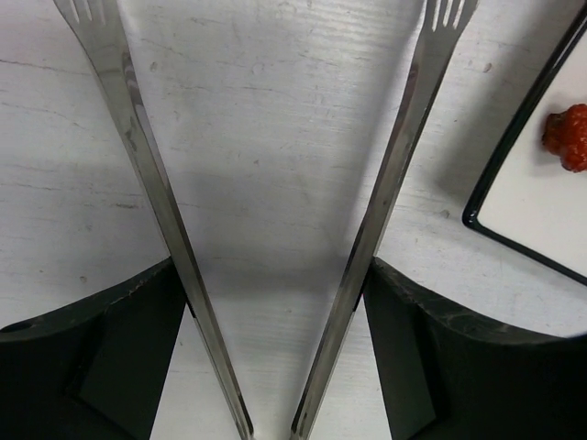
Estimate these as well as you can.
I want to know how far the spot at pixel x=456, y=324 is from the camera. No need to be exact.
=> approx. 8 centimeters
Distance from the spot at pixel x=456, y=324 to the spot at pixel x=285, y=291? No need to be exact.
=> approx. 9 centimeters
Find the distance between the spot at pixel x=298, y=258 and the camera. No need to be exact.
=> approx. 15 centimeters
